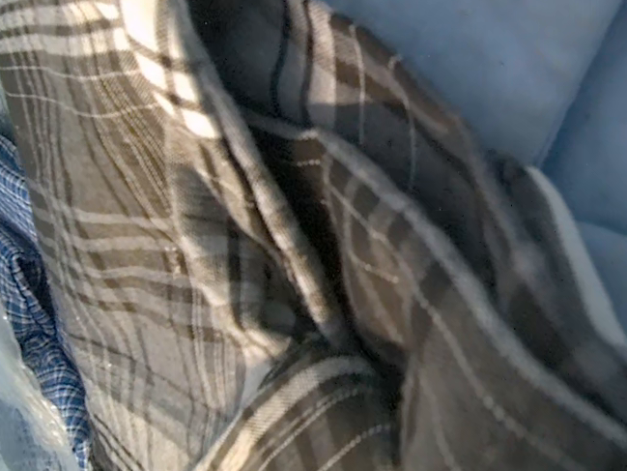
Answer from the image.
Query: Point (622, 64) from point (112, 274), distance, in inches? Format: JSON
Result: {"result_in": 4.8}
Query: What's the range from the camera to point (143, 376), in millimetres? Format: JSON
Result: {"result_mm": 160}
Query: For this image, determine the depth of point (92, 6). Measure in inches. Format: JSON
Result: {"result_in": 4.9}
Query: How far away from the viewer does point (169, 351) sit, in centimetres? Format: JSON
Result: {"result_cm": 14.8}
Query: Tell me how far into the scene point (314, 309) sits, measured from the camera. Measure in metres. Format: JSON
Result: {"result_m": 0.116}
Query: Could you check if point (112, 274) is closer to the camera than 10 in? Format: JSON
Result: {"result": true}
